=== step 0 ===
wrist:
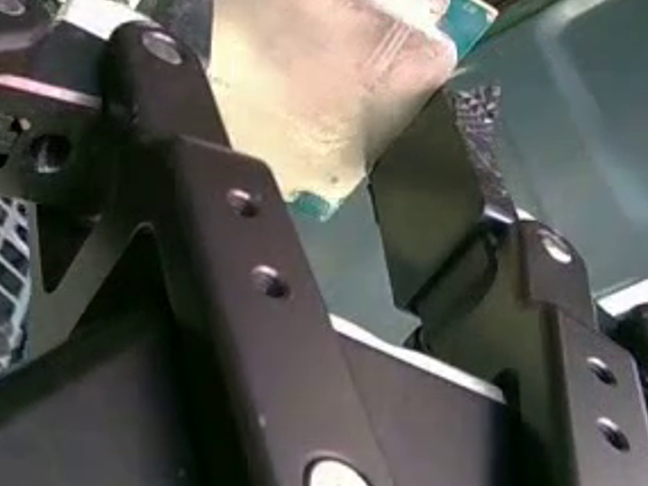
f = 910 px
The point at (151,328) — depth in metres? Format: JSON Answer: {"estimate_m": 0.077}
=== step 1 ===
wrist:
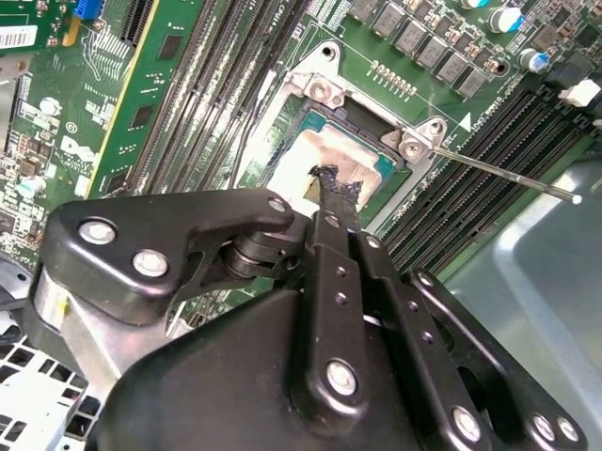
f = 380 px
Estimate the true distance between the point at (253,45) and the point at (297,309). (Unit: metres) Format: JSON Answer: {"estimate_m": 0.111}
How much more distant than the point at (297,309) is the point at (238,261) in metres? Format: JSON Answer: {"estimate_m": 0.026}
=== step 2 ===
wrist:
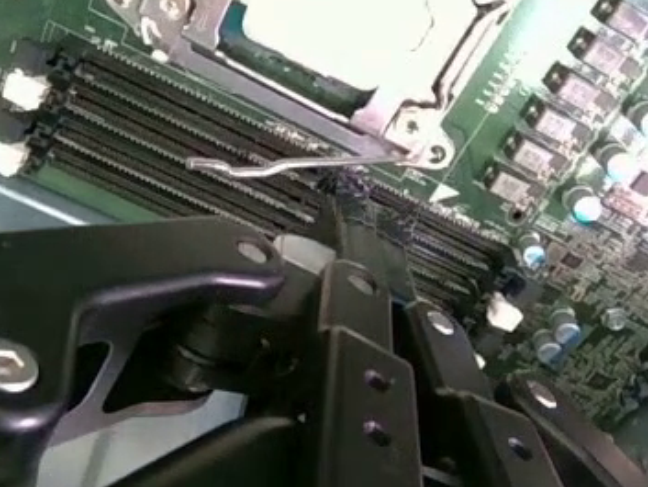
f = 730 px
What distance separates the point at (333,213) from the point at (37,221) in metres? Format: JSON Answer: {"estimate_m": 0.098}
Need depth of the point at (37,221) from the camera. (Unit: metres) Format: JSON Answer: {"estimate_m": 0.204}
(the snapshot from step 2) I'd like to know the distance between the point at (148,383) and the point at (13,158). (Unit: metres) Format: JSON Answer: {"estimate_m": 0.112}
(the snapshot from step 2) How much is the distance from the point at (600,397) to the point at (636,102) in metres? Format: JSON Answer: {"estimate_m": 0.107}
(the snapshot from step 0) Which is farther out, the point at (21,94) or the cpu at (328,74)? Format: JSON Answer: {"estimate": "cpu at (328,74)"}
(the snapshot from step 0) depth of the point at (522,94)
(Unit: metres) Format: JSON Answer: {"estimate_m": 0.309}
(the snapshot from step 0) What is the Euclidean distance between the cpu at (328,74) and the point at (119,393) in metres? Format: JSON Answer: {"estimate_m": 0.087}
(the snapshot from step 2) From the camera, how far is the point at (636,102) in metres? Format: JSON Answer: {"estimate_m": 0.202}
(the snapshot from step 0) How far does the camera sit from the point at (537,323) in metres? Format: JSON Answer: {"estimate_m": 0.104}
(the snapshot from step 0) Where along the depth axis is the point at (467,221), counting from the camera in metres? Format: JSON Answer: {"estimate_m": 0.131}
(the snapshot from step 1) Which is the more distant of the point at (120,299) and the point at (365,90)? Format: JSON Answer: {"estimate": "point at (365,90)"}
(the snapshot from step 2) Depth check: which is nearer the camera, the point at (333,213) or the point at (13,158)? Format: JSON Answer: {"estimate": "point at (333,213)"}
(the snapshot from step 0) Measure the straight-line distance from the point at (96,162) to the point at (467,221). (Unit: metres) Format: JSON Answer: {"estimate_m": 0.054}
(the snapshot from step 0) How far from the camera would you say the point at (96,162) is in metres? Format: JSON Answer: {"estimate_m": 0.105}
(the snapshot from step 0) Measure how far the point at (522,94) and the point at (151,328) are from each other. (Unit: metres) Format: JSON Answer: {"estimate_m": 0.252}
